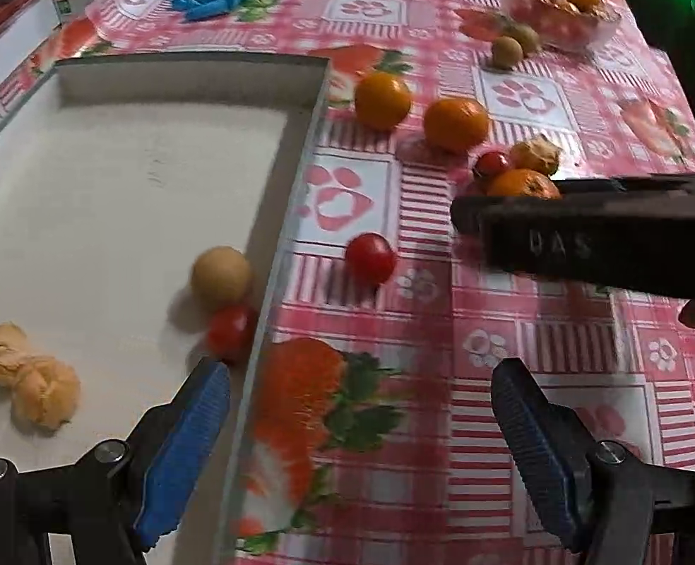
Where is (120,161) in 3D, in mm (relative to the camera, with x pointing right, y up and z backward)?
(-134, 69, -225)

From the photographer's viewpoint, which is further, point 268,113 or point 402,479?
point 268,113

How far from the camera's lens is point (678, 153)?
0.257 meters

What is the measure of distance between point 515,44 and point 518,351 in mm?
242

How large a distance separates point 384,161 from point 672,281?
0.574ft

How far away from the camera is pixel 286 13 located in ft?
1.103

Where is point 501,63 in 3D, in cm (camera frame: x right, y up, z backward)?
(11.9, 16.8, -29.1)

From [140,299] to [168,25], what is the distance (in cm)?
29.5

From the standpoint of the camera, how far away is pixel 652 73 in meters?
0.329

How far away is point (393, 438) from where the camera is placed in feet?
0.516

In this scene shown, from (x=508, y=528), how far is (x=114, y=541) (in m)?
0.137

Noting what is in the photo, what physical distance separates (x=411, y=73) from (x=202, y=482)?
28.3 centimetres

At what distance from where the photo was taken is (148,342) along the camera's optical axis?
169 mm

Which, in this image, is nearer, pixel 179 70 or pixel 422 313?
pixel 422 313

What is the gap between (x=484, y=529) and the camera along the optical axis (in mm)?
137

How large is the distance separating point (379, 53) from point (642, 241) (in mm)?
270

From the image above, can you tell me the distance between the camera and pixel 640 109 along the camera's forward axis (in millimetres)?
284

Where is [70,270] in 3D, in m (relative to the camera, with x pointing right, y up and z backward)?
(-0.137, 0.004, -0.185)

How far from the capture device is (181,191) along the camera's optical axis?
0.699 ft

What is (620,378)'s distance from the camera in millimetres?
168

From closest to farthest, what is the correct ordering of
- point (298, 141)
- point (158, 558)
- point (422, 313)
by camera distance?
point (158, 558) < point (422, 313) < point (298, 141)

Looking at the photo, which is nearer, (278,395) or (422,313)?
(278,395)

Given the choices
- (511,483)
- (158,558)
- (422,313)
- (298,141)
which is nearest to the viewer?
(158,558)
